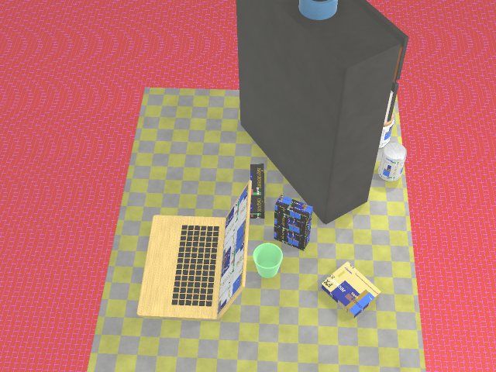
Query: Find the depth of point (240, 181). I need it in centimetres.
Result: 214 cm.
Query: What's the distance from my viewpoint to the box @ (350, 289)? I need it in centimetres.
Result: 189 cm.
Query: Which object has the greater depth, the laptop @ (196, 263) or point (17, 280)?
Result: Point (17, 280).
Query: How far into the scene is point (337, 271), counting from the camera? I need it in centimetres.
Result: 192 cm.
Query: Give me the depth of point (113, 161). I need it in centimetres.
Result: 335 cm.
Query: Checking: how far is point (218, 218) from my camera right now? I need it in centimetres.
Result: 205 cm.
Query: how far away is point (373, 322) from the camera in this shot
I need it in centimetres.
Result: 185 cm.
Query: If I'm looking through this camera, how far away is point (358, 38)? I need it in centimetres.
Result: 159 cm.
